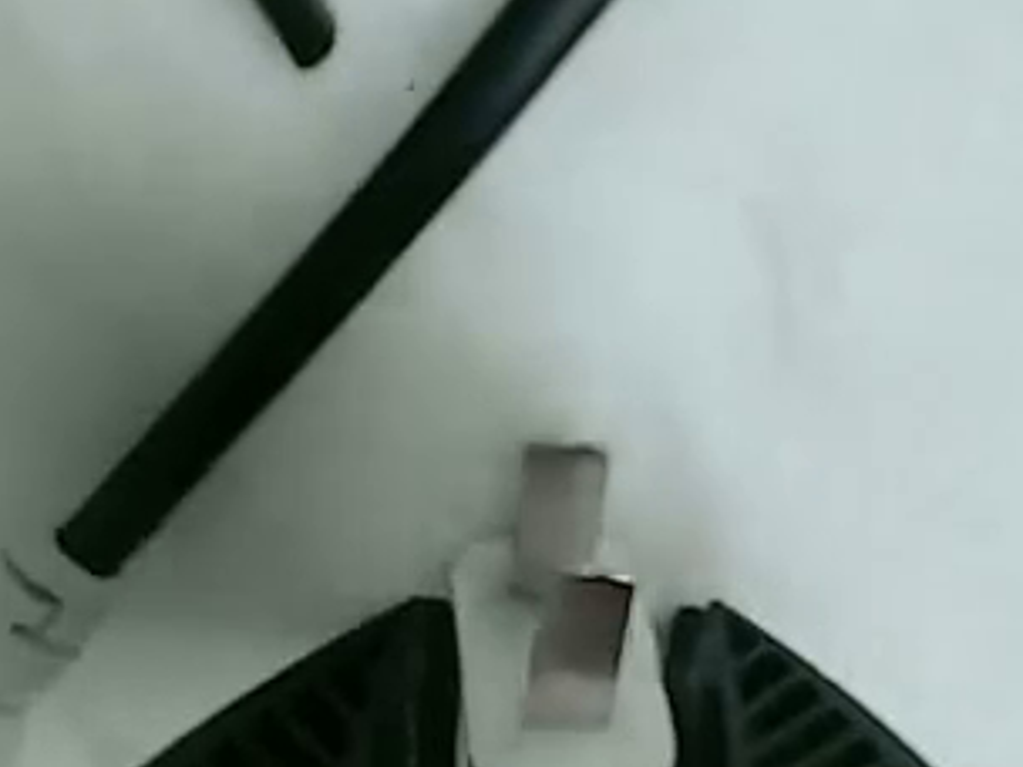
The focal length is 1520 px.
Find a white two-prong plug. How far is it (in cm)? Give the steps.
Location: (563, 671)
Edge pixels: (466, 721), (660, 682)
Size in the image = √((660 - 466)² + (721 - 682)²) = 198 px
Actual size ≈ 1.5 cm
Depth = focal length × actual size / size in the image = 1520 × 1.5 / 198 = 11.5 cm
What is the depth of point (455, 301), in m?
0.112
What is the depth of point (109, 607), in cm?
12.9
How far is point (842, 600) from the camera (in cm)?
12.5
